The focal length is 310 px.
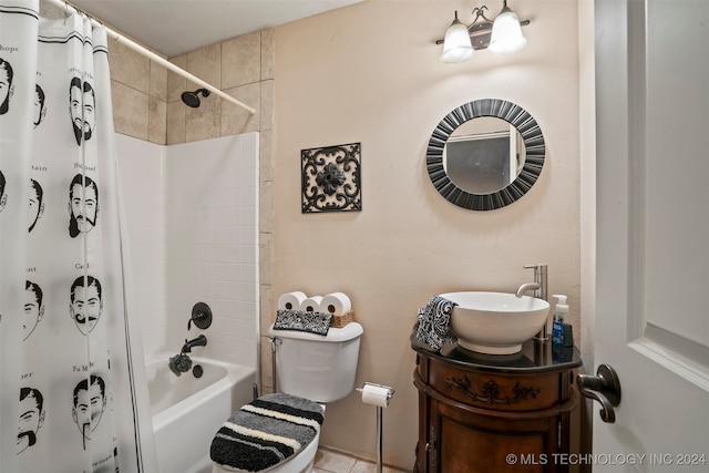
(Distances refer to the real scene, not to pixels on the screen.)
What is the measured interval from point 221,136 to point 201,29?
0.65 meters

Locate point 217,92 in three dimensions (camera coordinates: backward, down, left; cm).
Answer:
(-167, -78, 75)

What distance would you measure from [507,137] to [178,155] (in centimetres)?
204

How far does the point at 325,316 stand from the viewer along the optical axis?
1560 mm

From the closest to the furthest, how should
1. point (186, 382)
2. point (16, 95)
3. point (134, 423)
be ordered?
point (16, 95), point (134, 423), point (186, 382)

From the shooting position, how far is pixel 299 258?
1.80m

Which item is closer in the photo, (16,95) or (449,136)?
(16,95)

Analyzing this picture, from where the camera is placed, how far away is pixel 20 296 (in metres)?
0.78

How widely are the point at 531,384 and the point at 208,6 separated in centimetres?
235

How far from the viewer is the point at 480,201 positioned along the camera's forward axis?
1.45m

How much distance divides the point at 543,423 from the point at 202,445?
4.87 feet

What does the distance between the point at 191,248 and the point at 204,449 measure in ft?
3.80

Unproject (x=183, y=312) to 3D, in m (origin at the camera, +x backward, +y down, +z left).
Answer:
(-2.07, 0.52, 1.16)

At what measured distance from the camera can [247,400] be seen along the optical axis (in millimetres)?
1775

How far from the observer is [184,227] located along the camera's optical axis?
2.06 m

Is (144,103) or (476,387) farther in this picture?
(144,103)

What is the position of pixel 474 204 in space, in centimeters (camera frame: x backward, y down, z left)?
(-145, -15, -57)

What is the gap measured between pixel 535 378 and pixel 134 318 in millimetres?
1350

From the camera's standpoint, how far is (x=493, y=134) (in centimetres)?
143

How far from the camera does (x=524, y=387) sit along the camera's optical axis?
1.00 metres

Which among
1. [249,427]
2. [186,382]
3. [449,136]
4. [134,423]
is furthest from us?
[186,382]

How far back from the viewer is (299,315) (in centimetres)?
159
